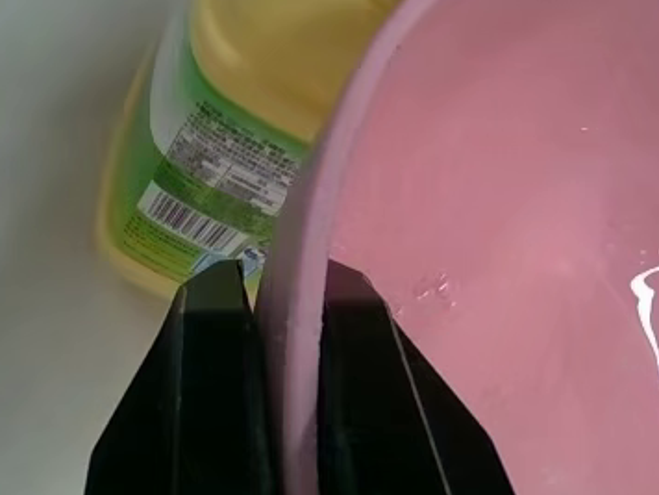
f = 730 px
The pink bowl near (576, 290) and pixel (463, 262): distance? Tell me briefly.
Roughly 2.8 centimeters.
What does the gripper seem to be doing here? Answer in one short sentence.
It seems to be grasping a pink container by its rim, perhaps to pick it up or put it down.
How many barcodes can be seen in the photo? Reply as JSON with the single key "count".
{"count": 1}
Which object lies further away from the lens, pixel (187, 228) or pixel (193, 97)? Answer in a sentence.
Pixel (187, 228) is farther.
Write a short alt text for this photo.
A black gripper holds the rim of a pink container, with a yellow bottle with a green label beside it.
